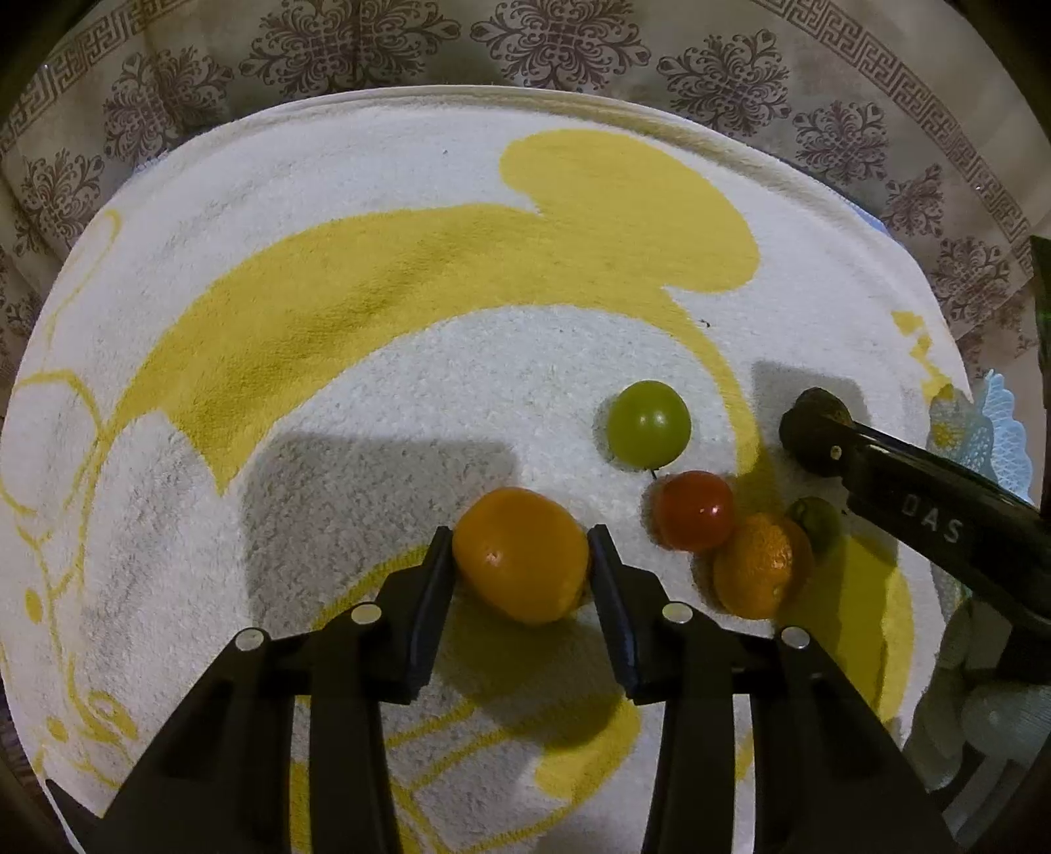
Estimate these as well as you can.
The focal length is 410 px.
If the camera photo were rotated 180 degrees, which side of the orange fruit located at (x=519, y=550) would the red tomato located at (x=691, y=502) appear on: left or right?
Answer: left
Spin the picture a full turn in its own plane. Which side of the red tomato located at (x=691, y=502) is the orange fruit located at (x=519, y=550) on then, right or left?
Answer: left
